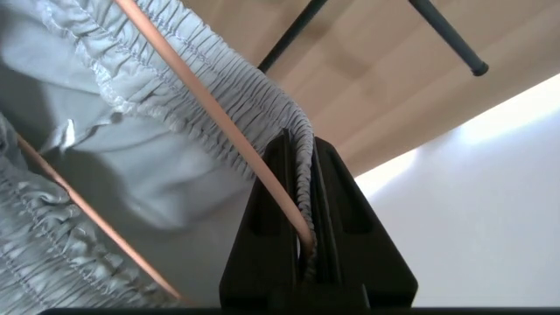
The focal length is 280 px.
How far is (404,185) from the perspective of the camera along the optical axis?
102.0 centimetres

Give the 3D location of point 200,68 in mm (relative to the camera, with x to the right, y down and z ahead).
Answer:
(-47, -54, 172)

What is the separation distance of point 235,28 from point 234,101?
27.37 inches

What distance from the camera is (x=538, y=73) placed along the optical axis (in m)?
0.697

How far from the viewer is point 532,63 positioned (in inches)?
26.85

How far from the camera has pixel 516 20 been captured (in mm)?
630

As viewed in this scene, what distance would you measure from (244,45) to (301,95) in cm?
25.9

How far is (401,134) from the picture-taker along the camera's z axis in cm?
103.0

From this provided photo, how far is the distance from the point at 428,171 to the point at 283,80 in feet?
1.905

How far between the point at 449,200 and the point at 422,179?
4.68 inches

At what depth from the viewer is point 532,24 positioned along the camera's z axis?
2.047 ft

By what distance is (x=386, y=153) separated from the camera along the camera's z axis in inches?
44.31

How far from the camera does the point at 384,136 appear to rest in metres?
1.054

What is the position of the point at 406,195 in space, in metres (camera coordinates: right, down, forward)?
(0.458, 0.134, 1.001)

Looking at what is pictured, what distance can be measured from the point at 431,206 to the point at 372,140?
0.313m

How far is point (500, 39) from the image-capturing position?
0.671 metres

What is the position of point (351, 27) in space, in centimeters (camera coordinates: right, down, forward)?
(20.5, -36.1, 78.0)

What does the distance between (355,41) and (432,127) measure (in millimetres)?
418
